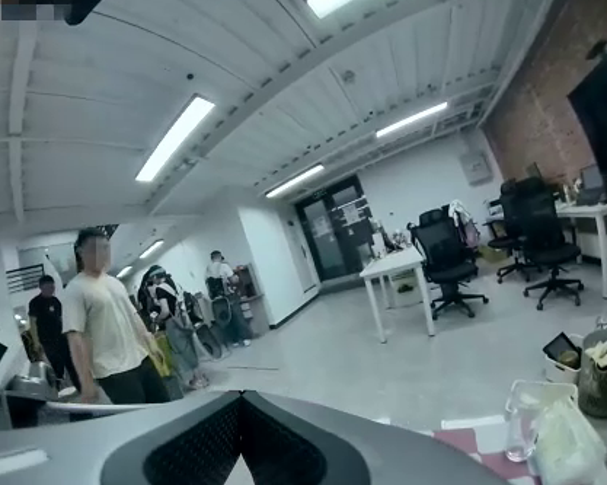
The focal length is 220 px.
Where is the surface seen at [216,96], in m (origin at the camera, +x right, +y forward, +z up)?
(-0.787, 1.972, 1.509)

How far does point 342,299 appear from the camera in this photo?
4.61 meters

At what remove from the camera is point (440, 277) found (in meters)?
2.30

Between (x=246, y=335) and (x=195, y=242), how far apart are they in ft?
7.71

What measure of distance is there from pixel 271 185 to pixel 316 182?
134.5 cm

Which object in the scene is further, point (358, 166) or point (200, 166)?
point (358, 166)

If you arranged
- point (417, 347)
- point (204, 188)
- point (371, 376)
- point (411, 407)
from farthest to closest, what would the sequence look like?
point (204, 188)
point (417, 347)
point (371, 376)
point (411, 407)

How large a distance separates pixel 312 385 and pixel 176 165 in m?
3.15

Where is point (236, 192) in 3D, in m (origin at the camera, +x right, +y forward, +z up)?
(-1.245, 4.116, 0.981)

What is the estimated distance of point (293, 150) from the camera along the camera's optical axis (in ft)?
12.62

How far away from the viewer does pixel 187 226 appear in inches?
174.56

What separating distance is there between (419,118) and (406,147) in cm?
75.7

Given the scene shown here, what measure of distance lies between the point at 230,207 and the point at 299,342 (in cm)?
268.5

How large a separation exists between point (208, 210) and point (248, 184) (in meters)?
0.96

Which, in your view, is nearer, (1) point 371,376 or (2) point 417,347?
(1) point 371,376

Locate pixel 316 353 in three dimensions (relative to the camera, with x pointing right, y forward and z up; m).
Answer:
(0.193, 2.334, -1.241)

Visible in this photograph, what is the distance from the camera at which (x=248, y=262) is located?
3.86 meters

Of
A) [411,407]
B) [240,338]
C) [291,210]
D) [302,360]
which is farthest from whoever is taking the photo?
[291,210]

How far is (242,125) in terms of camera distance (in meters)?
2.31

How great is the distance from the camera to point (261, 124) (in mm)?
2792

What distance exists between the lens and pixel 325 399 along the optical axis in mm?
1443

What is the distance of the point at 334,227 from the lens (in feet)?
18.73

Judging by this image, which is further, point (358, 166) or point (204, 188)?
point (358, 166)
